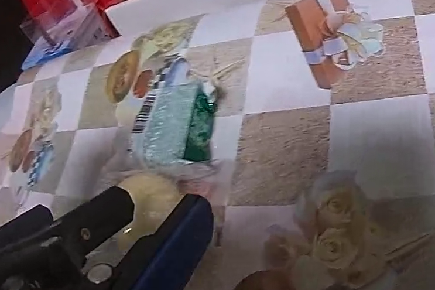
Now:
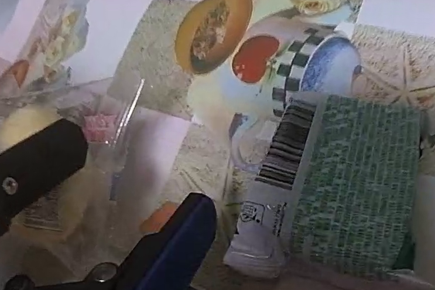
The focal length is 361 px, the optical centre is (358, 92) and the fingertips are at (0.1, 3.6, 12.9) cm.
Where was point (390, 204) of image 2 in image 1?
[179, 126]
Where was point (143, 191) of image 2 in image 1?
[98, 167]
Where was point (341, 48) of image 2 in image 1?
[181, 64]
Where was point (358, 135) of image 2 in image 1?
[170, 101]
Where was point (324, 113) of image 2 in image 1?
[159, 96]
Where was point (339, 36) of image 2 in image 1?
[180, 58]
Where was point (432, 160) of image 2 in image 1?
[223, 108]
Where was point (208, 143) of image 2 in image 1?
[125, 133]
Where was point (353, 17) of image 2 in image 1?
[187, 45]
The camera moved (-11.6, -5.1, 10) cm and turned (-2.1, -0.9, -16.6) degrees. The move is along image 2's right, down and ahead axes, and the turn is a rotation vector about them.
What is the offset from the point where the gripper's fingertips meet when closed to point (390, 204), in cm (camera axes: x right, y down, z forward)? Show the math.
In image 1: (179, 126)
Lens distortion: too large to triangulate
Depth ≈ 10.3 cm
Right of the camera = (x - centre x) × depth / focal length = (390 - 358) × 10.3 / 361 = 0.9 cm
Down from the camera = (y - centre y) × depth / focal length = (204 - 92) × 10.3 / 361 = 3.2 cm
Offset = (right, down, depth) - fingertips = (0.9, 3.2, 10.3) - (0.1, 3.6, 12.9) = (0.8, -0.4, -2.6) cm
Between the fingers? maybe
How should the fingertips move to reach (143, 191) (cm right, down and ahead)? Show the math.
In image 1: (98, 167)
Lens distortion: too large to triangulate
Depth ≈ 12.9 cm
Right of the camera ≈ -9.1 cm
Down from the camera ≈ 4.2 cm
Offset = (right, down, depth) - fingertips = (-9.1, 4.2, 12.9) - (0.1, 3.6, 12.9) = (-9.2, 0.6, 0.0) cm
Between the fingers? no
